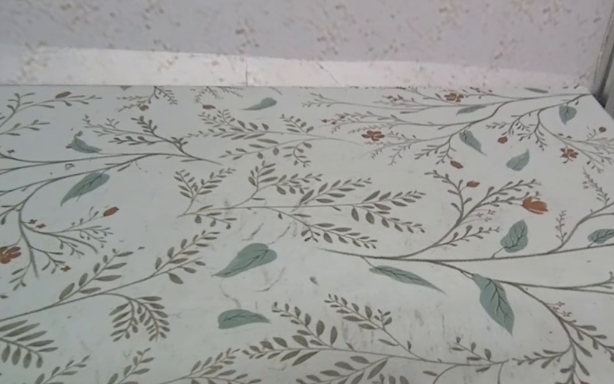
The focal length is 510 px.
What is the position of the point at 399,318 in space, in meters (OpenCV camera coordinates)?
(0.045, 0.057, 0.238)

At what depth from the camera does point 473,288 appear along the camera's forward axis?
9.82 inches

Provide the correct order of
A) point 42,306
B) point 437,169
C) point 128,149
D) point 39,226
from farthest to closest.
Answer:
point 128,149 > point 437,169 > point 39,226 > point 42,306

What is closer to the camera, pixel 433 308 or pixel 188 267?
pixel 433 308

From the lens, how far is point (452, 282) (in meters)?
0.253

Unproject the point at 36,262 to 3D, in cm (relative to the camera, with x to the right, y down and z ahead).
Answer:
(-12.8, 3.6, 28.9)

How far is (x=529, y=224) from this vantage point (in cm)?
28.7

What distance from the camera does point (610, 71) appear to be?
17.66 inches

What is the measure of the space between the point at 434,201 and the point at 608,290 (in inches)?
4.50

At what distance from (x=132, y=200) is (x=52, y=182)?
2.00 inches

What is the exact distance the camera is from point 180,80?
491 mm

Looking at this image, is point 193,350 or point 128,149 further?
point 128,149

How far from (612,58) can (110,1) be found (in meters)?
0.430

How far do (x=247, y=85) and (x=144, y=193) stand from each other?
18.5 cm

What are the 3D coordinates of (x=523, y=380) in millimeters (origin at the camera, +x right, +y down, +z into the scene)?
(94, 77, 201)

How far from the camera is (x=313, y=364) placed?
221mm

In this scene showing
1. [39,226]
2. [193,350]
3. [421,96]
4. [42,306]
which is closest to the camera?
[193,350]

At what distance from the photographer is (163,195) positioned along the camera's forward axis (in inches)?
13.02

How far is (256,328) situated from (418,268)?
0.087m

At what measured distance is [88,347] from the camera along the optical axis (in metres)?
0.241

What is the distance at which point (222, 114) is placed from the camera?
40.9cm

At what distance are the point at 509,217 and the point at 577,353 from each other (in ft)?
0.329

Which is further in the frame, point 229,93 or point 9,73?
point 9,73
